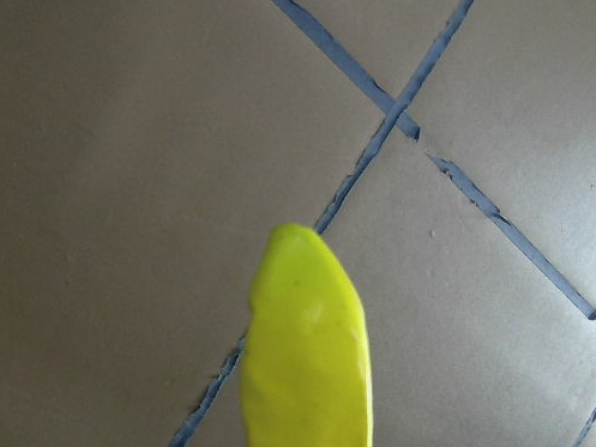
**Can you estimate how far the spot at (432, 121) is from the spot at (169, 38), in m?**
0.176

**quick check: the spot at (473, 120) or the spot at (204, 76) closer to cam?**
spot at (204, 76)

**Which one is more distant from the lens: the spot at (169, 38) or the spot at (307, 167)?**
spot at (307, 167)

**How far away from the viewer does the spot at (53, 390) sit, in m?**
0.279

**Now find how far the spot at (53, 390) is from the spot at (307, 167). In m, please.**
0.180

